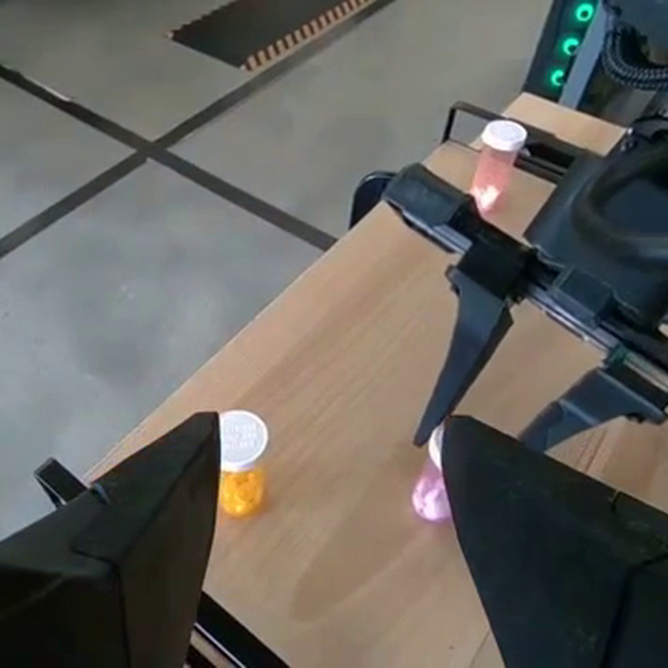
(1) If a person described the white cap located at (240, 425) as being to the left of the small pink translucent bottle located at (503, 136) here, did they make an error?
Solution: no
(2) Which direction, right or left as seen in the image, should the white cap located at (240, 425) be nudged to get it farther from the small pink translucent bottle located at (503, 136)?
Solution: left
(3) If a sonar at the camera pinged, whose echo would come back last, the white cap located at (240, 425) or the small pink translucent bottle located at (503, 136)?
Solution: the small pink translucent bottle
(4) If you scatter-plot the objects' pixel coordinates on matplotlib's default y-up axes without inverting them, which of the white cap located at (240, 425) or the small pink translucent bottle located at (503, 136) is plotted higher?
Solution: the white cap
